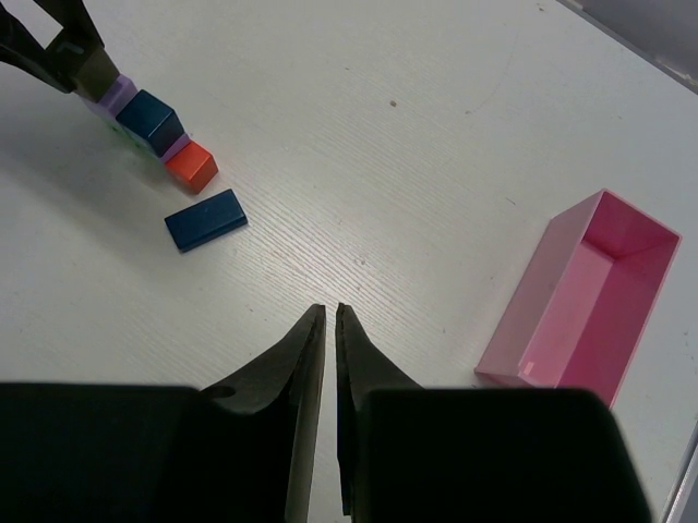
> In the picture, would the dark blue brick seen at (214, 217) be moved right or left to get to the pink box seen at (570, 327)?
right
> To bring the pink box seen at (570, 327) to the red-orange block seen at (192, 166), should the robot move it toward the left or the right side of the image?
left
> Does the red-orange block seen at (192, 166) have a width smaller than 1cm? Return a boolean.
false
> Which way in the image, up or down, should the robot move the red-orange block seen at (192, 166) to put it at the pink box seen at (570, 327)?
down
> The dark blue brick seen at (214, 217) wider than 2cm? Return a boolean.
true
